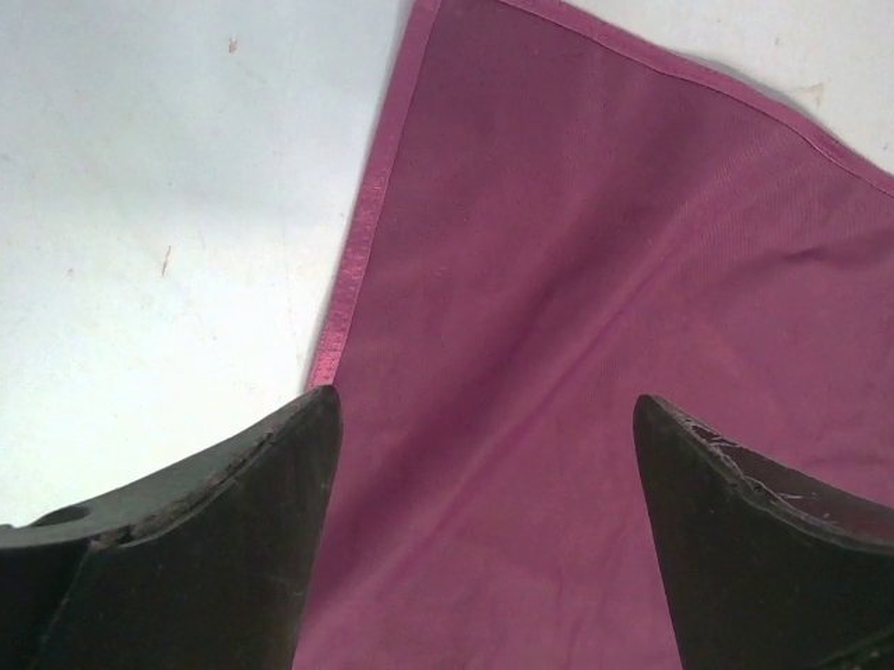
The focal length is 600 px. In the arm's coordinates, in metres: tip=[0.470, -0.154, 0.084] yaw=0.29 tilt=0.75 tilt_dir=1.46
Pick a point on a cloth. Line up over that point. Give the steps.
Cloth: pixel (676, 237)
Spot straight below the gripper: (418, 352)
Gap right in the image ≈ 0.103 m
Gap up in the image ≈ 0.038 m
Image right, in the arm's axes = (cos(yaw), sin(yaw)) = (cos(0.29), sin(0.29)) = (0.958, 0.286)
Image up, in the arm's axes = (-sin(yaw), cos(yaw)) = (-0.286, 0.958)
Move = gap right × image right + gap up × image up = 0.103 × (0.958, 0.286) + 0.038 × (-0.286, 0.958) = (0.088, 0.066) m
Goal = tip + move = (0.470, -0.154) + (0.088, 0.066) = (0.558, -0.088) m
Length of the move = √(0.088² + 0.066²) = 0.110 m
Lined up already (within 0.02 m)? 0.110 ≥ 0.02, so no
